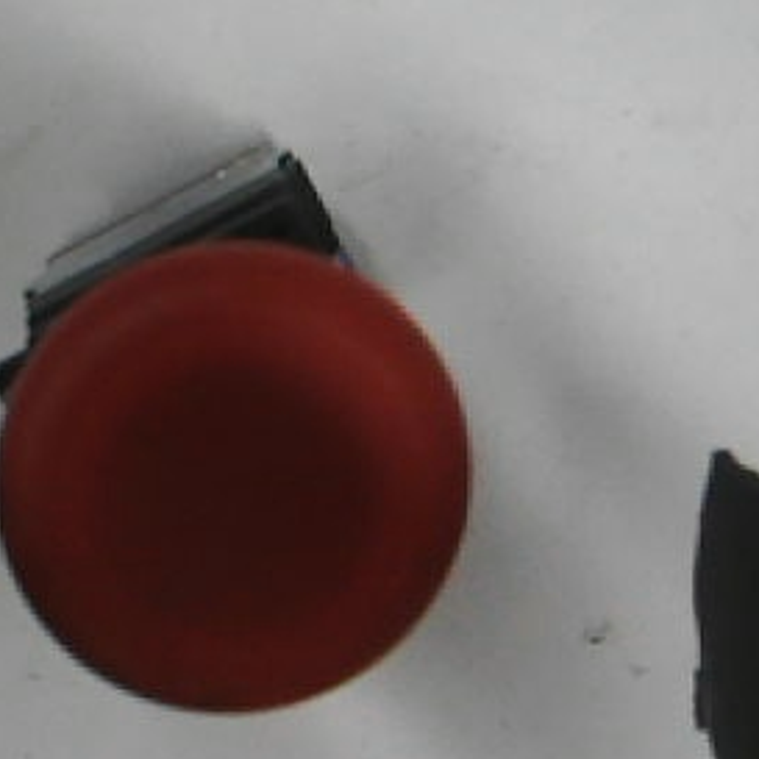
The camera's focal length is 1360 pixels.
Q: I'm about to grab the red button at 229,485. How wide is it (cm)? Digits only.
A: 3.8
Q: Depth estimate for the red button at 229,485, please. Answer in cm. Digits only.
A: 10.8
